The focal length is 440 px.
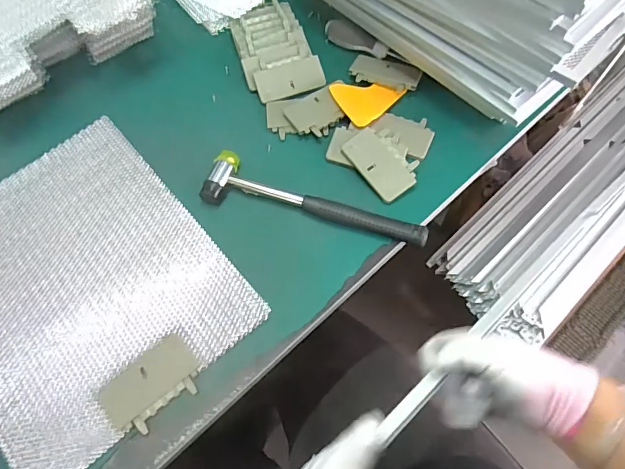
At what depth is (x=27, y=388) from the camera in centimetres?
39.6

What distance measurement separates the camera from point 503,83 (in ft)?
1.434

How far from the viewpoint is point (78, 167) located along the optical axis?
1.663ft

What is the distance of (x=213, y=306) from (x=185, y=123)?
0.234 meters

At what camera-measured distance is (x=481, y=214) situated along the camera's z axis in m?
0.660

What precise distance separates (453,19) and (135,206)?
0.387 meters

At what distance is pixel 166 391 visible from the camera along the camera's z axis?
0.399 metres

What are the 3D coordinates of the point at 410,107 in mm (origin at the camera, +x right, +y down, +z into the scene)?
(118, -152, 527)

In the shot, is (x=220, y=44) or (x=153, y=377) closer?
(x=153, y=377)

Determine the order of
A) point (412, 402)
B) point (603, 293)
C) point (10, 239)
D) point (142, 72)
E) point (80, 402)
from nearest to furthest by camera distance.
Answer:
point (412, 402) → point (80, 402) → point (10, 239) → point (142, 72) → point (603, 293)

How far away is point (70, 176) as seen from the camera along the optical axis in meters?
0.502

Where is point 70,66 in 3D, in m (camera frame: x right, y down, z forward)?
(-0.323, -0.225, 0.586)

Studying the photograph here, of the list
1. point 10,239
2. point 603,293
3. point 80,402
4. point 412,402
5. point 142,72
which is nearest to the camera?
point 412,402

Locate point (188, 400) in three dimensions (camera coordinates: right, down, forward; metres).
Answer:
(-0.112, 0.151, 0.399)

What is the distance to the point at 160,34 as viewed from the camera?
1.976 feet

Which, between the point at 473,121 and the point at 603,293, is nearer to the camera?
the point at 473,121

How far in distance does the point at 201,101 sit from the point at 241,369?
1.088 ft

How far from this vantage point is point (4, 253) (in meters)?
0.466

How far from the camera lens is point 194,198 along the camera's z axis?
48.3 centimetres

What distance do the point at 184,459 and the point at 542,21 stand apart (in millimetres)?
625

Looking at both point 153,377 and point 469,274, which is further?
point 469,274

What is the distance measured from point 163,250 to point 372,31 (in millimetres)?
363

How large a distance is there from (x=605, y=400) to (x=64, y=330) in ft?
1.561
